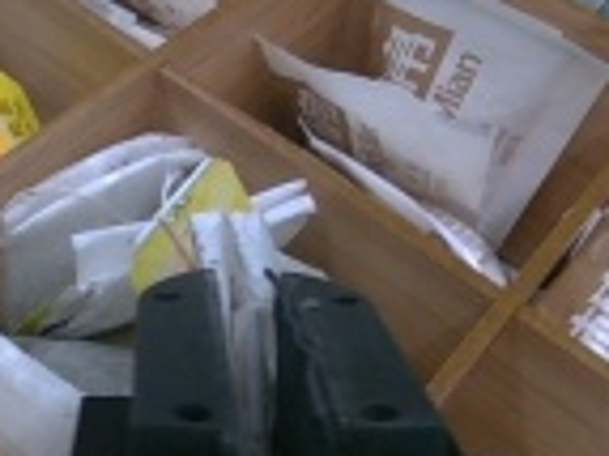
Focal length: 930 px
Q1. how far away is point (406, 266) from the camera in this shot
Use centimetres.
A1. 14.8 centimetres.

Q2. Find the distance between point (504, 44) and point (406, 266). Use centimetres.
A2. 6.2 centimetres.

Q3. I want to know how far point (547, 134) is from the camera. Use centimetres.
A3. 19.3 centimetres.

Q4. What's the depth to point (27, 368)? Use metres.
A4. 0.120 metres.

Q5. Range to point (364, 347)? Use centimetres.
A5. 9.1 centimetres.

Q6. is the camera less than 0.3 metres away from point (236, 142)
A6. Yes.

